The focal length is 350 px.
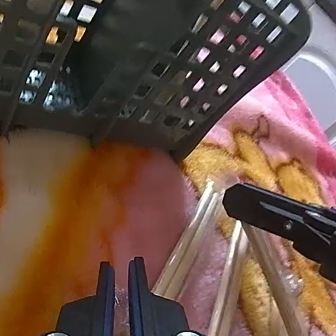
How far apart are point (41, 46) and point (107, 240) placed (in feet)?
0.283

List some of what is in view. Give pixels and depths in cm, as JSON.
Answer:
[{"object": "dark grey slotted utensil basket", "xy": [58, 14], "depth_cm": 11.4}]

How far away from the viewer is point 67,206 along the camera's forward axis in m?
0.149

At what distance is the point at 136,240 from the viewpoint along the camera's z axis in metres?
0.162

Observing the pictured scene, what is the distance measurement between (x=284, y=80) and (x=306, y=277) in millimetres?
328

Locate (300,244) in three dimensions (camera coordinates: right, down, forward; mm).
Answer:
(62, 34, 153)

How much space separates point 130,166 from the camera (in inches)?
7.44

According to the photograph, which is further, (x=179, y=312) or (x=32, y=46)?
(x=32, y=46)

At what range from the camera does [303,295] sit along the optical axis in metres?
0.222

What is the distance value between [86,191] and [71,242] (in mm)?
29

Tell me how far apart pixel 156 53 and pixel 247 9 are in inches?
1.80

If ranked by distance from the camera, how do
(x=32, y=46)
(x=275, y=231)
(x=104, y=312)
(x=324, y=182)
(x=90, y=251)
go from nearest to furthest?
(x=104, y=312) < (x=32, y=46) < (x=90, y=251) < (x=275, y=231) < (x=324, y=182)

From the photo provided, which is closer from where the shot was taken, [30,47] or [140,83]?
[30,47]

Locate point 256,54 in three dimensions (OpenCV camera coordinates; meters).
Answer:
(0.046, -0.057, 0.171)

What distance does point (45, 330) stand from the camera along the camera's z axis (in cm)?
11.1

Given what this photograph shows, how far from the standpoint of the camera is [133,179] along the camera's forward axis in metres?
0.184

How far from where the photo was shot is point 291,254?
0.786ft

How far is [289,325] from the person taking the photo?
0.182 metres
